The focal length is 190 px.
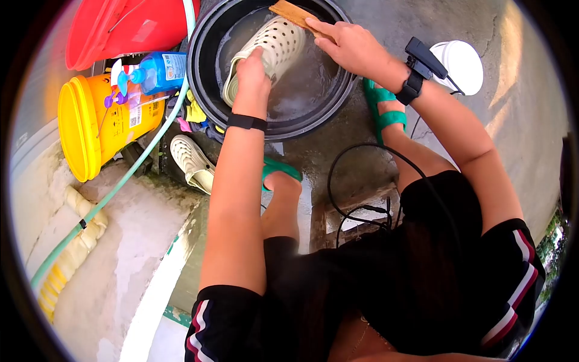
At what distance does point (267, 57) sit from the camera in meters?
0.346

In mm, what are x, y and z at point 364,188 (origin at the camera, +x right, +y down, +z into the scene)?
(287, 39, 720)

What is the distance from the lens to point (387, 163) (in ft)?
2.139

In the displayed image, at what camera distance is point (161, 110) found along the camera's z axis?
0.524 metres

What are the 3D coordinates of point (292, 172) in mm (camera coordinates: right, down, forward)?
(-4, -26, 689)

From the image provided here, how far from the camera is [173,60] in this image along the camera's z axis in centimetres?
32.1

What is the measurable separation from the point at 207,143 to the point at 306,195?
442 millimetres

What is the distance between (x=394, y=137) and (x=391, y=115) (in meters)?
0.074

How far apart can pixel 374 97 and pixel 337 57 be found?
31.0cm

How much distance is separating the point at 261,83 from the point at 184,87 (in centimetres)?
26.6

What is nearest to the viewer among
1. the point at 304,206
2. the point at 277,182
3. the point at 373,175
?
the point at 277,182

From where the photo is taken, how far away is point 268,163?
630mm

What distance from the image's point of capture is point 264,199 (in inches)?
29.63

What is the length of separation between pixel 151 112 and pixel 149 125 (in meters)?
0.055

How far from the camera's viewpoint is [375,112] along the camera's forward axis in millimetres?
523

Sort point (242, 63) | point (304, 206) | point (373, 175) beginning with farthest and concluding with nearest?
point (304, 206), point (373, 175), point (242, 63)

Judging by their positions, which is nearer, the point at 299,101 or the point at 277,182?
the point at 299,101

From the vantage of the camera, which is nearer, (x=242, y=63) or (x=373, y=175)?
(x=242, y=63)

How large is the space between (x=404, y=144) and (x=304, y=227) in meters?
0.578

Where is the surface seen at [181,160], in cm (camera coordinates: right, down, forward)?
(-41.9, -7.0, 60.0)

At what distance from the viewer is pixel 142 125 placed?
453 millimetres

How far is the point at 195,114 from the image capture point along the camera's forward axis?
1.448ft
